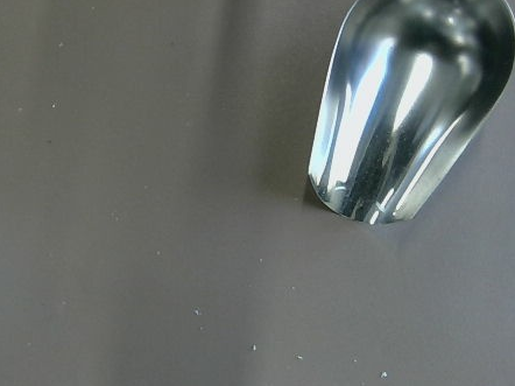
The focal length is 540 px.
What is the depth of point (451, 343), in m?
0.326
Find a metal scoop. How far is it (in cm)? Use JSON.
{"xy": [424, 53], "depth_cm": 31.5}
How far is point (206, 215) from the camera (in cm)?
34.8
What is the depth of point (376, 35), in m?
0.314
